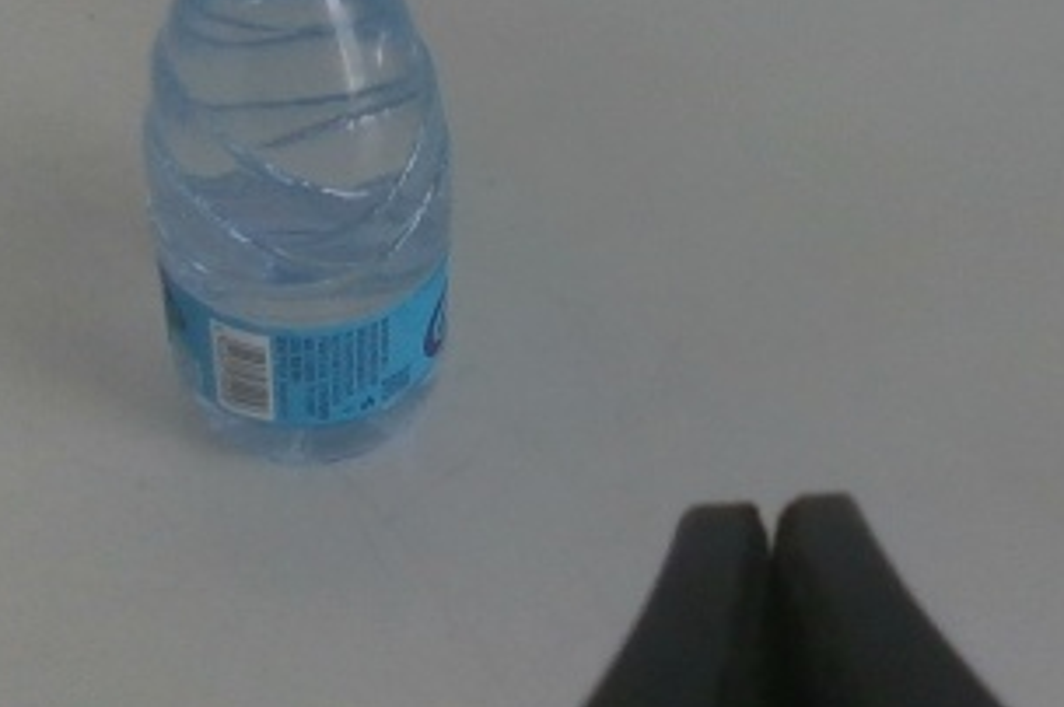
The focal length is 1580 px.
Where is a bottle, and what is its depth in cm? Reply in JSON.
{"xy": [299, 141], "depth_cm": 31.7}
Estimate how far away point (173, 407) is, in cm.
39.0
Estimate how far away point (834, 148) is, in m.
0.488
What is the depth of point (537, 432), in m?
0.402
